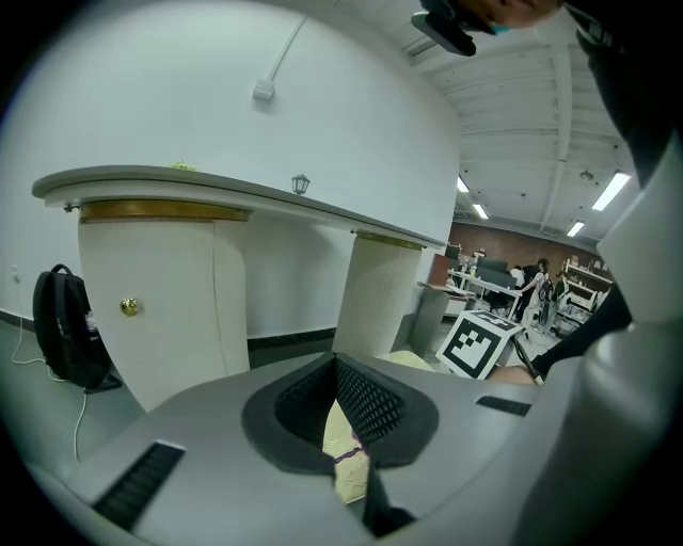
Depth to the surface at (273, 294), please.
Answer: In camera coordinates, the surface at (273, 294) has a depth of 78.1 cm.
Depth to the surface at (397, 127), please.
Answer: In camera coordinates, the surface at (397, 127) has a depth of 84.3 cm.
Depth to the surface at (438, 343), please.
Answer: In camera coordinates, the surface at (438, 343) has a depth of 131.5 cm.
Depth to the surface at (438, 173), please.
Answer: In camera coordinates, the surface at (438, 173) has a depth of 118.6 cm.
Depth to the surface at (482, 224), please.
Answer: In camera coordinates, the surface at (482, 224) has a depth of 421.1 cm.
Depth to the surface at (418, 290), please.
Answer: In camera coordinates, the surface at (418, 290) has a depth of 149.6 cm.
